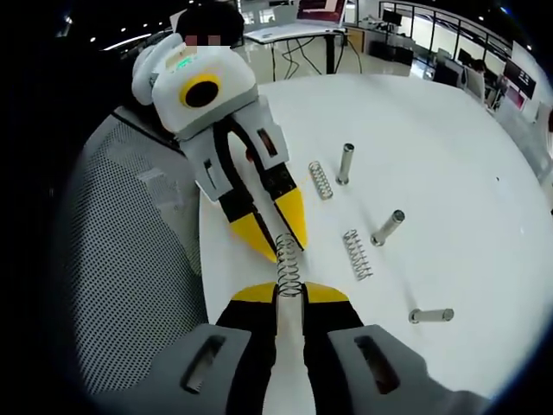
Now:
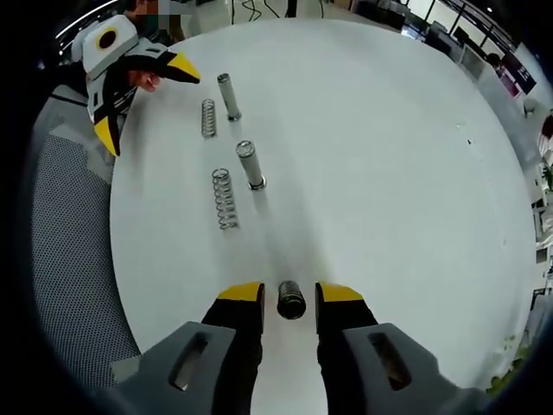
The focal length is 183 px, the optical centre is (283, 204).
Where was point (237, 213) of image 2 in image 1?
[367, 266]
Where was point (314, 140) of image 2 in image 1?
[407, 202]
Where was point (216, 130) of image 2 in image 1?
[330, 192]
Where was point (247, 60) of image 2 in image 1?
[328, 121]
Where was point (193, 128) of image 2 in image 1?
[303, 187]
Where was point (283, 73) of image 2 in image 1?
[366, 138]
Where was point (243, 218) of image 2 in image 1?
[372, 269]
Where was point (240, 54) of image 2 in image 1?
[317, 113]
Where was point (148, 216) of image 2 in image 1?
[269, 273]
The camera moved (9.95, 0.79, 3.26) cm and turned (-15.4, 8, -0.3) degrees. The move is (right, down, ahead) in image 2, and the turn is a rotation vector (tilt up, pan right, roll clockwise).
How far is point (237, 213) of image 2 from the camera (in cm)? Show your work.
Same point in image 1: (367, 266)
Lens distortion: too large to triangulate
Depth ≈ 15.2 cm
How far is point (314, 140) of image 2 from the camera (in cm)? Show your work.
Same point in image 1: (407, 202)
Lens distortion: too large to triangulate
Depth ≈ 17.5 cm
